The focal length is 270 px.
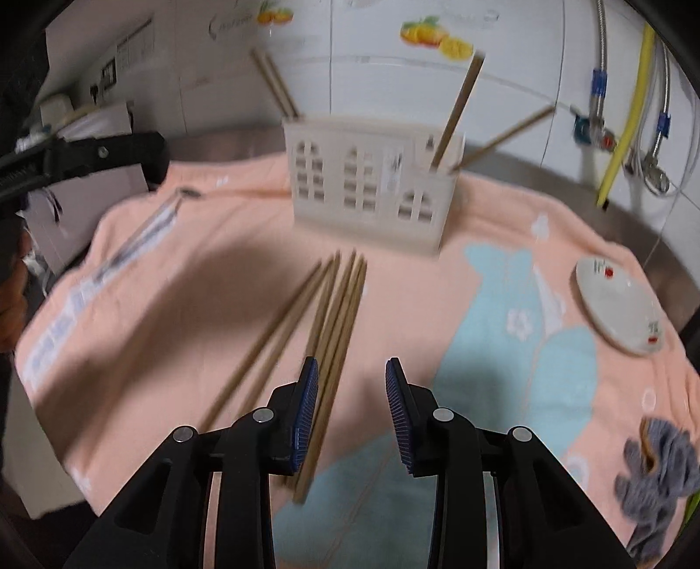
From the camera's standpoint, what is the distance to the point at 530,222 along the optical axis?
32.8cm

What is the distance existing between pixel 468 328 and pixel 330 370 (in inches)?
5.30

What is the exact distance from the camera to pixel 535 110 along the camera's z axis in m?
0.237

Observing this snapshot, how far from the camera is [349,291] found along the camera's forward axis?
10.29 inches

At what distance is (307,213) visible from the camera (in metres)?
0.322

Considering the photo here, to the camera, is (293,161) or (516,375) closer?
(516,375)

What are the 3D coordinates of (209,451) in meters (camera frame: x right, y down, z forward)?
(-0.043, 0.047, 0.064)

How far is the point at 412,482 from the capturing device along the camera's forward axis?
0.146m

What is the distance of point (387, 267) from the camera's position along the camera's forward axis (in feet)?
0.958

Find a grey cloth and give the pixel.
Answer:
[656,473]

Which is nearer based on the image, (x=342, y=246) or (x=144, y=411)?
(x=144, y=411)

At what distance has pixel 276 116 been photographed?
0.364m

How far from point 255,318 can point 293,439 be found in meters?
0.183

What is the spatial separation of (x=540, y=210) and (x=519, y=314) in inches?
7.50

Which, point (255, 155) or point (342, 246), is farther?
point (255, 155)

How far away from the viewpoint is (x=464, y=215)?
0.363 meters

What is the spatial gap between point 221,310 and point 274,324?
61 millimetres

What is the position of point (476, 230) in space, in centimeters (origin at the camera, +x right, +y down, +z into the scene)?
(18.4, -9.7, 35.0)
